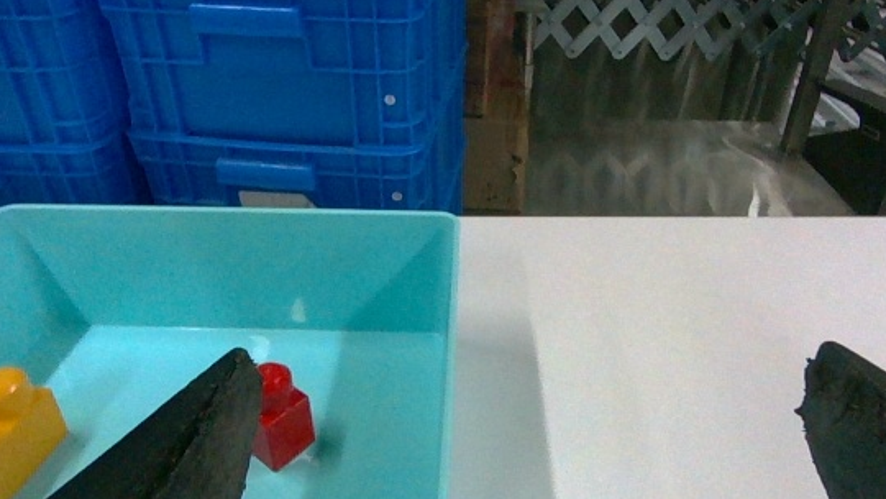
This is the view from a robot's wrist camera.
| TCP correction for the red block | left by 11 cm / down by 22 cm |
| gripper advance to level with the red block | 19 cm |
